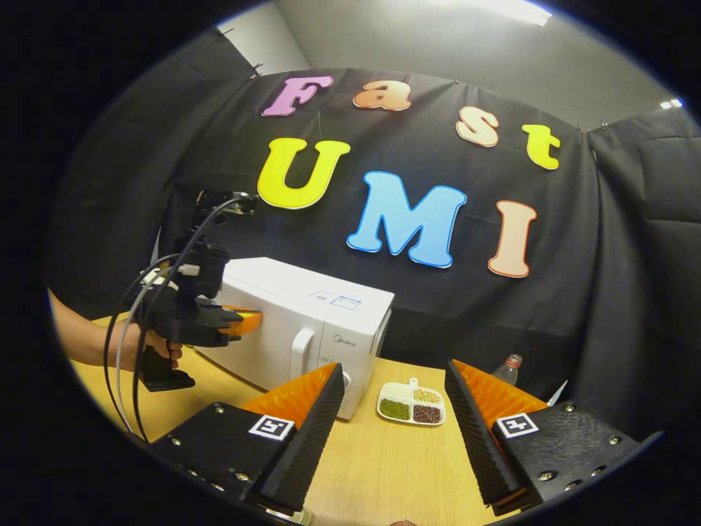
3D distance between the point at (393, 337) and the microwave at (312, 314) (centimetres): 46.7
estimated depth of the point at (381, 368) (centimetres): 56.9
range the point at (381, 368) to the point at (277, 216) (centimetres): 65.4
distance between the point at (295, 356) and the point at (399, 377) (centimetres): 35.1
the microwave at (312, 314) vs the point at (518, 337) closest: microwave at (312, 314)
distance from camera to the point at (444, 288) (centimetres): 67.8
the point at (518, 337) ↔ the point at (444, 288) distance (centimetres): 33.7
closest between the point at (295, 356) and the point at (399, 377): point at (295, 356)
